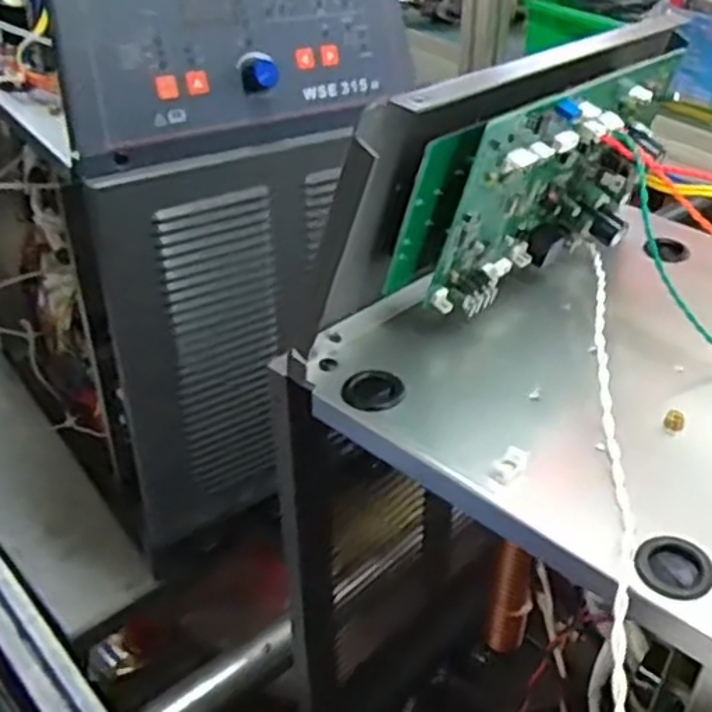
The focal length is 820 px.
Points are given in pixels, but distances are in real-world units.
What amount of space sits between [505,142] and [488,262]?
91 millimetres

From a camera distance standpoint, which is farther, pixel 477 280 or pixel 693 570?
pixel 477 280

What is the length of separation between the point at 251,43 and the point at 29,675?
22.81 inches

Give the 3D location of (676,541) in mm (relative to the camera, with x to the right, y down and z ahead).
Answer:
(126, 73, 310)

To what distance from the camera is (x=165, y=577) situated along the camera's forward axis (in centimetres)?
85.2

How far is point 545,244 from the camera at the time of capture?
46.5 centimetres

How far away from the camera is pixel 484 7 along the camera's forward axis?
2.937 feet

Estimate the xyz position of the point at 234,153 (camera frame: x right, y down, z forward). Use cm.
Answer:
(-8.9, -15.5, 64.8)

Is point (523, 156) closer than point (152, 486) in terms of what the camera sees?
Yes

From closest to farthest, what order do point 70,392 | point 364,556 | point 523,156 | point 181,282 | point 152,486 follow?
point 523,156 < point 181,282 < point 152,486 < point 364,556 < point 70,392

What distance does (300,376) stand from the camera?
0.407 m

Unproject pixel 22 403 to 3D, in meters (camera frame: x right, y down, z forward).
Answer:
(-0.395, 0.056, 1.072)

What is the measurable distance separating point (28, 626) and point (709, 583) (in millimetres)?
728

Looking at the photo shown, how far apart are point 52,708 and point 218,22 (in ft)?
1.908

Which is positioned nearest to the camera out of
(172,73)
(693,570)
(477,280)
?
(693,570)

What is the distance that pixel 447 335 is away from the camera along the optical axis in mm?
453

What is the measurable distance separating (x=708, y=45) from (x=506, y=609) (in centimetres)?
58.9

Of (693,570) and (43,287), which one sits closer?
(693,570)

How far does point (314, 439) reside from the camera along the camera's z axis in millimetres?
461

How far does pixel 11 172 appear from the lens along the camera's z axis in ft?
2.605

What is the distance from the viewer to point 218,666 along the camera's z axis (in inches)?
31.39

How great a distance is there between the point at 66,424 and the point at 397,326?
64.7cm

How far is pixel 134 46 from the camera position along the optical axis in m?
0.581
